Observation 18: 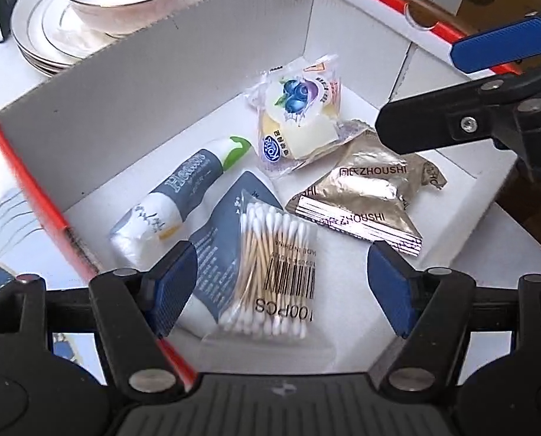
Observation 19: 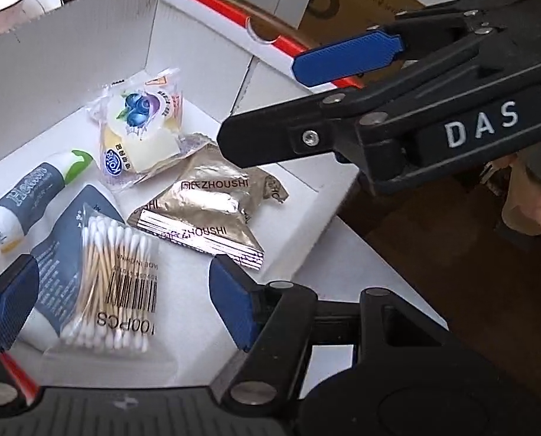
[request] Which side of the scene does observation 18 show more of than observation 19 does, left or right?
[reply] left
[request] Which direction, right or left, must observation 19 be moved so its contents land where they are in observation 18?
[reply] right
